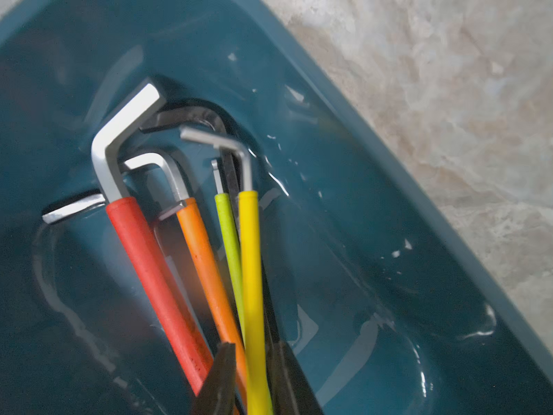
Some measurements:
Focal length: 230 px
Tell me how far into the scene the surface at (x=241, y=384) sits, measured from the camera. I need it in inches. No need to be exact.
Roughly 5 inches.
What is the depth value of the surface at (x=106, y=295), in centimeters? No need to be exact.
Roughly 12 centimeters.
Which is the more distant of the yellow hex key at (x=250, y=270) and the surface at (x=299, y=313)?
The surface at (x=299, y=313).
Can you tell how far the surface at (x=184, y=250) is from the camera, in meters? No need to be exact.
Roughly 0.13 meters.
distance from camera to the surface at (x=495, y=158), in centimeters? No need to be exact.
Roughly 15 centimeters.
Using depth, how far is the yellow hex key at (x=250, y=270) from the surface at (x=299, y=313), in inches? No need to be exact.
Roughly 2 inches.
